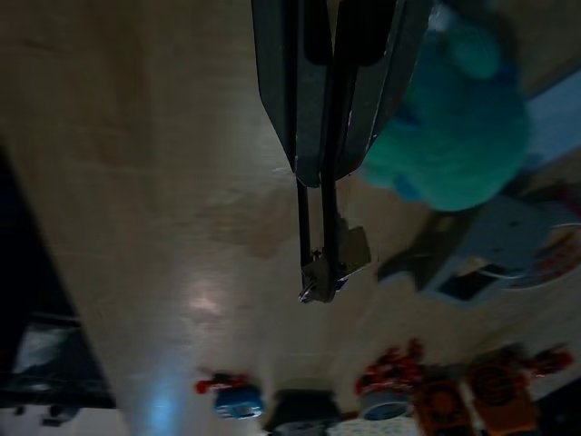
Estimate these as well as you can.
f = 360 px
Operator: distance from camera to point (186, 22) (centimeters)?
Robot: 16.5 centimeters.
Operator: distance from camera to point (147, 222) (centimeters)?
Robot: 25.9 centimeters.
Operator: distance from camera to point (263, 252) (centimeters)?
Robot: 29.3 centimeters.
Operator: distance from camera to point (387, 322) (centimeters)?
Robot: 39.8 centimeters.
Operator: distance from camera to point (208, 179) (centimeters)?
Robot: 23.3 centimeters.
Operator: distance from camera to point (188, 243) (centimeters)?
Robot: 28.0 centimeters.
